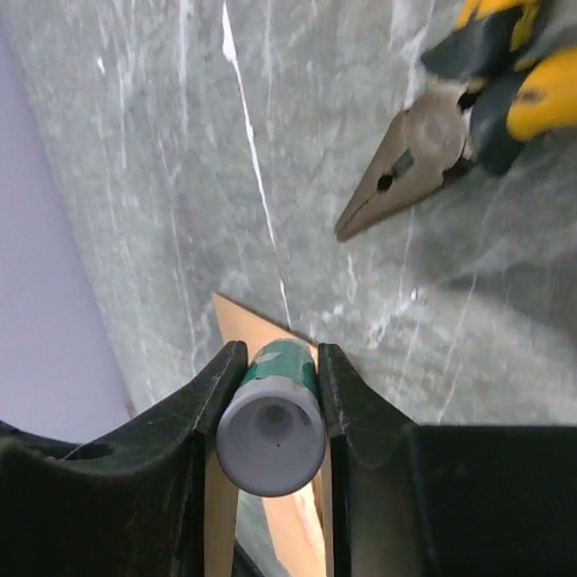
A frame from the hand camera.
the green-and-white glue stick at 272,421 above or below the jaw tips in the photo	Below.
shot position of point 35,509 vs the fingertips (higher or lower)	Lower.
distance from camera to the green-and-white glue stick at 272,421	0.11 m.
